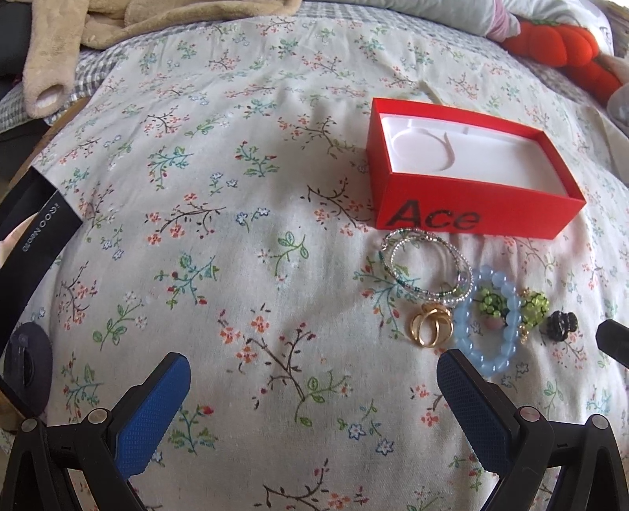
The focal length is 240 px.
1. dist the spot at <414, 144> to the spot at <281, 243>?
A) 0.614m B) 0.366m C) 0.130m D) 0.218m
C
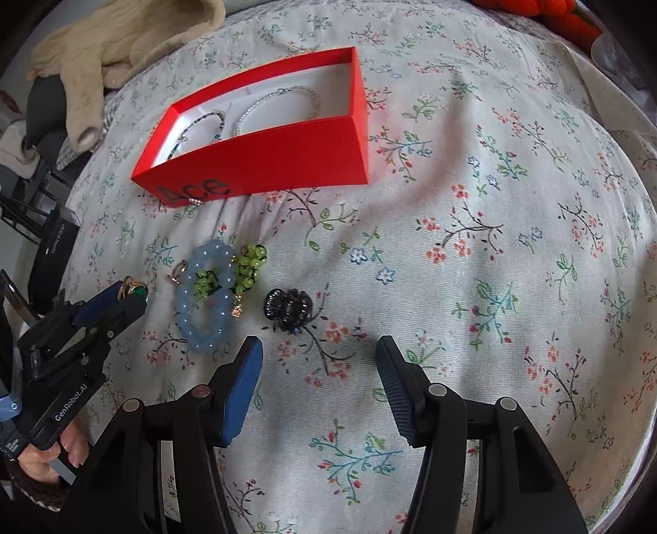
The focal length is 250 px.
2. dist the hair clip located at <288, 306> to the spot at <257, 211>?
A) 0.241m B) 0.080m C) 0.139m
B
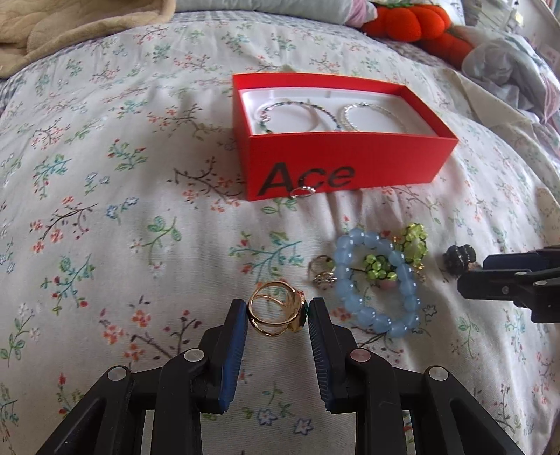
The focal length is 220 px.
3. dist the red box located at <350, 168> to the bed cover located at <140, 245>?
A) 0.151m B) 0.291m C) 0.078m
A
